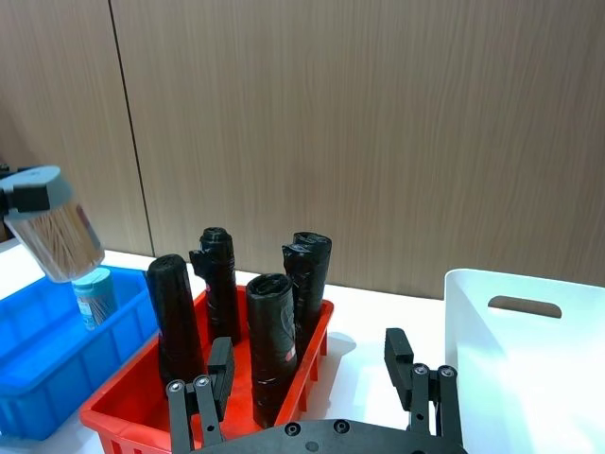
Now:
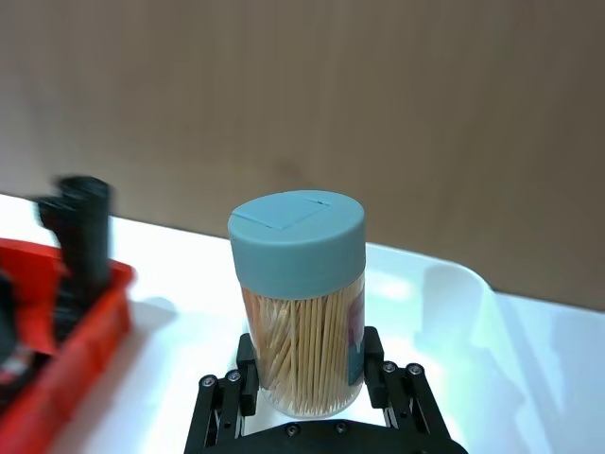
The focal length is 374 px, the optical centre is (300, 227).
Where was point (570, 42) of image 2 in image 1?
out of view
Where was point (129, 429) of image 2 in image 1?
hidden
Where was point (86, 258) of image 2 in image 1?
[312, 289]
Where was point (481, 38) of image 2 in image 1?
[587, 113]
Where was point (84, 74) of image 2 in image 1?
[276, 171]
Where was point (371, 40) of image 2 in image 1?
[495, 126]
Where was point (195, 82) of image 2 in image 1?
[357, 169]
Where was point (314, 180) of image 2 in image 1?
[452, 235]
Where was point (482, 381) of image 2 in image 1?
out of view
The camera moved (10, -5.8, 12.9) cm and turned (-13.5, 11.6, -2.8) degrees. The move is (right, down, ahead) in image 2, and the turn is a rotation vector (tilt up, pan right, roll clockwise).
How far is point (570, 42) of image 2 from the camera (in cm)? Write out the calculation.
In image 1: out of view, so can't triangulate
Depth ≈ 34.5 cm
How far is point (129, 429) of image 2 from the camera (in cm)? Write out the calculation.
In image 1: hidden, so can't triangulate
Depth ≈ 30.7 cm
